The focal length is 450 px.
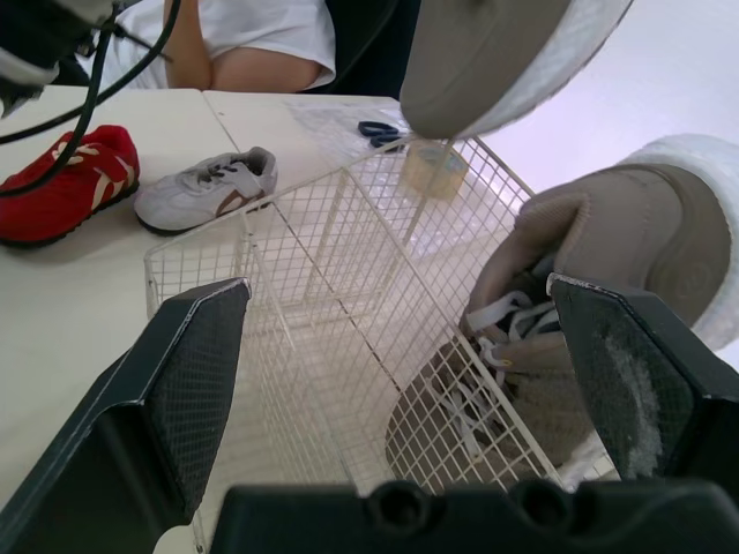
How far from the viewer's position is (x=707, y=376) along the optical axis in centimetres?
6.0

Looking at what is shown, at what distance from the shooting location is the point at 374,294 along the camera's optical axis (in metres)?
0.485

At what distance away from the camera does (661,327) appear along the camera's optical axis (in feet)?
0.228

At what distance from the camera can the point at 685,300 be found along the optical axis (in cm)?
16.1

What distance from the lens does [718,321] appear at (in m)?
0.161

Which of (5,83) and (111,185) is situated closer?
(5,83)

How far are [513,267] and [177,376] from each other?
17.1cm

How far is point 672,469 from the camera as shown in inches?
2.49

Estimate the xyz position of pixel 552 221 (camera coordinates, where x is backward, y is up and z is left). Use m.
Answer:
(-0.182, 0.023, -0.074)

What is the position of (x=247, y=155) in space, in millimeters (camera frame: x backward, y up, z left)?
(-513, 141, 140)

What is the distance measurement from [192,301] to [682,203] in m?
0.175

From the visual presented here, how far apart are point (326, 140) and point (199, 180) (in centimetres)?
29.8

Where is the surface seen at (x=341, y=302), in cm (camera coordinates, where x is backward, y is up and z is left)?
(-46.9, -2.6, 3.0)

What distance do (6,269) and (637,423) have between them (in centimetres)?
48.2

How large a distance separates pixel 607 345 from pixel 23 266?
0.473m

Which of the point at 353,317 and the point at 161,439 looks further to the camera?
the point at 353,317

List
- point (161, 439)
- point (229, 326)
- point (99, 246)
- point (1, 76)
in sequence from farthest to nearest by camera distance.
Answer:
point (99, 246)
point (1, 76)
point (229, 326)
point (161, 439)

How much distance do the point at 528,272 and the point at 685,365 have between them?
14.6cm

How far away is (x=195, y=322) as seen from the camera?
0.073 m

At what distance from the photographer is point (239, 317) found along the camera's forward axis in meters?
0.098

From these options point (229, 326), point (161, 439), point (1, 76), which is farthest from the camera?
point (1, 76)

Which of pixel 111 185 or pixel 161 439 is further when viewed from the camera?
pixel 111 185

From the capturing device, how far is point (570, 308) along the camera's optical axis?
94 mm
